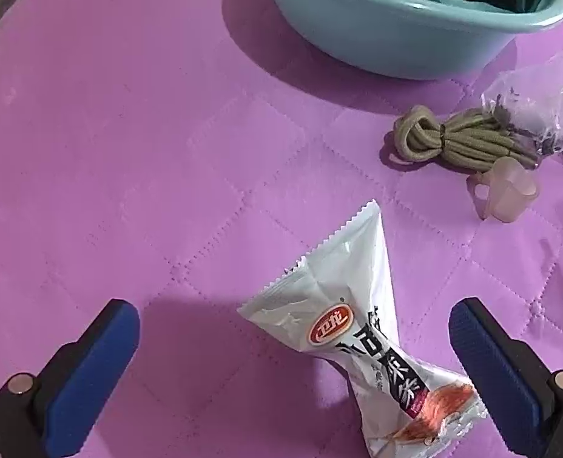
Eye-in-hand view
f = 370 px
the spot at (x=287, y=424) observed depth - 172 millimetres.
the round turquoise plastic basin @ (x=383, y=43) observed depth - 201 millimetres.
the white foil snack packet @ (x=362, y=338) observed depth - 142 millimetres.
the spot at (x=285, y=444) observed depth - 168 millimetres.
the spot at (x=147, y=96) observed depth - 248 millimetres.
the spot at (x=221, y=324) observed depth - 192 millimetres.
